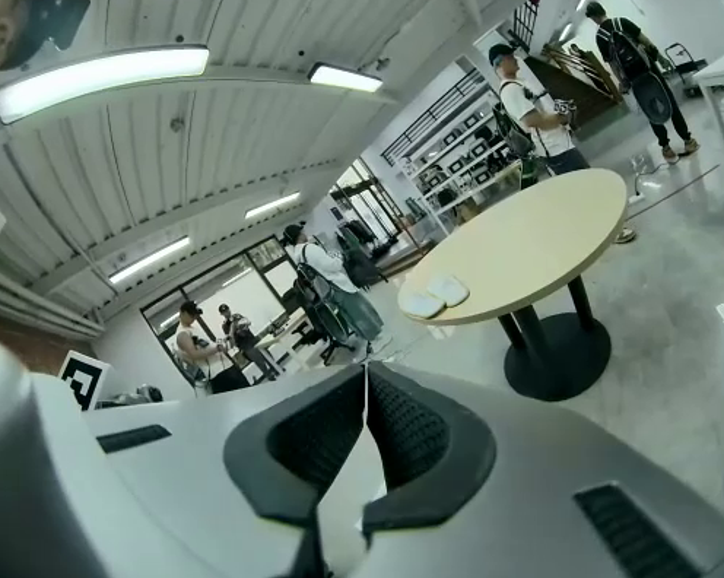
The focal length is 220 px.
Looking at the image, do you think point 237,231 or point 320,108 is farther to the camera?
point 237,231

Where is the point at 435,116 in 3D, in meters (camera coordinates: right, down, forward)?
(3.164, -7.180, 7.251)

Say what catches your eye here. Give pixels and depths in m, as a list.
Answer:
- table [532, 243]: 0.558 m

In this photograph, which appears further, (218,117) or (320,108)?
(320,108)

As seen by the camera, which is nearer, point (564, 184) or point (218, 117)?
point (564, 184)

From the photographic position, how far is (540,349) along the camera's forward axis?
2.333 feet

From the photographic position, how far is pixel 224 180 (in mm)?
2586

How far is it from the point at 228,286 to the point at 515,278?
5.381 m

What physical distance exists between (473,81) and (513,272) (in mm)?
10262

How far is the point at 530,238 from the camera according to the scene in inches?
22.85

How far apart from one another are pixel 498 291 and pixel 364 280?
6.632 feet

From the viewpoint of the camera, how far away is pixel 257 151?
2.511 meters

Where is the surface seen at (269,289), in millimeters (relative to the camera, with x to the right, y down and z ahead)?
(-2227, 57, 5112)

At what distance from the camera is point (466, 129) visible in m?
2.663

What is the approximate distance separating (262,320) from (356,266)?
3.502 m

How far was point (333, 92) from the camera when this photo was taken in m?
1.991

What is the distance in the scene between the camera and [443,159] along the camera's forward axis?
3253 mm

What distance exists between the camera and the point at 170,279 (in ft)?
12.029
